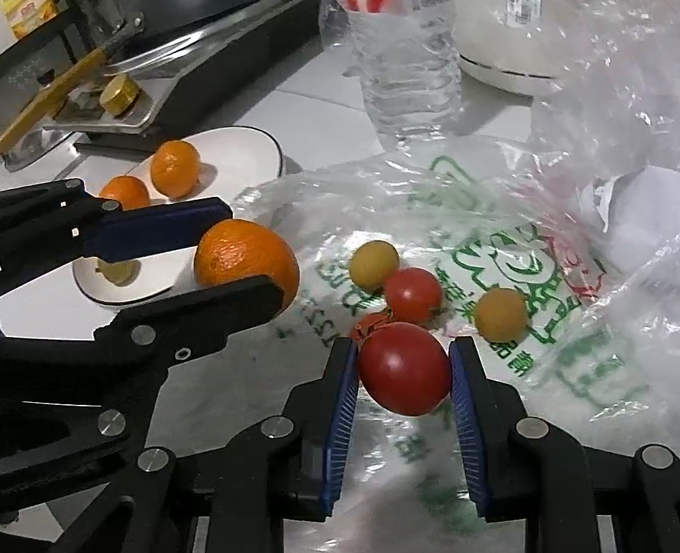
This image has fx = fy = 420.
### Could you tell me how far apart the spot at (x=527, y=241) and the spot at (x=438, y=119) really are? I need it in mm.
110 mm

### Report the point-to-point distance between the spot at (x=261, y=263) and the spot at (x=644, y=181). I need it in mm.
166 mm

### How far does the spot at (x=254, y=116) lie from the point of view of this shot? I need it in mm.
394 mm

